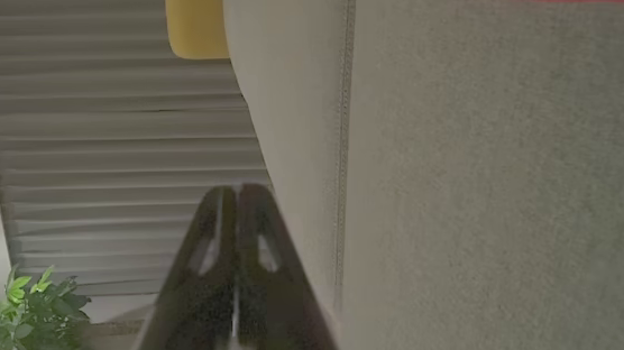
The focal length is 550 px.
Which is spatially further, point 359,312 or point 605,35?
point 359,312

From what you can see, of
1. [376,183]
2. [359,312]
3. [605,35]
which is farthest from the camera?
[359,312]

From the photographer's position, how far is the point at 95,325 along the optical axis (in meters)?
3.779

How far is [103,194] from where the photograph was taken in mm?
4056

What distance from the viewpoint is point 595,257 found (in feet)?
0.576

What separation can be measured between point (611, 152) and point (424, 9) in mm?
131

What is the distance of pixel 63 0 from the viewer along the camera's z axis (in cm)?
352.3

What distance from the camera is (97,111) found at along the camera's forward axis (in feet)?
12.541

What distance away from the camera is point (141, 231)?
4231mm

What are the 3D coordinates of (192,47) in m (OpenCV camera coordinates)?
(-0.644, -0.688, 2.908)

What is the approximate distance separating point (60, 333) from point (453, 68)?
12.651ft

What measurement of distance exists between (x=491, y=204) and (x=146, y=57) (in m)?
3.831

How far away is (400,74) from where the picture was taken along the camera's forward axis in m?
0.305

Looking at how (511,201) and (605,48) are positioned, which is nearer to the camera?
(605,48)

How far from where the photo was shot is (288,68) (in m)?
0.800

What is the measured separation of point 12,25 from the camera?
3.519 metres

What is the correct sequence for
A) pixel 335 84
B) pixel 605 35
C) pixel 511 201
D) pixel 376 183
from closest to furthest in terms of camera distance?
1. pixel 605 35
2. pixel 511 201
3. pixel 376 183
4. pixel 335 84

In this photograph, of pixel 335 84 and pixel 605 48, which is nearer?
pixel 605 48

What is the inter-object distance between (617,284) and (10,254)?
4.687 m

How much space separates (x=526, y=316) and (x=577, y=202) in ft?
0.165

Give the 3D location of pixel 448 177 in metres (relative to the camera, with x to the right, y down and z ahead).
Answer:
(0.060, 0.001, 0.257)

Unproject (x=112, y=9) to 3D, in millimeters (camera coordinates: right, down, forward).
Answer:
(-1357, -1134, 3603)

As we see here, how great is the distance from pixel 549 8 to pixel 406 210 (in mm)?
141
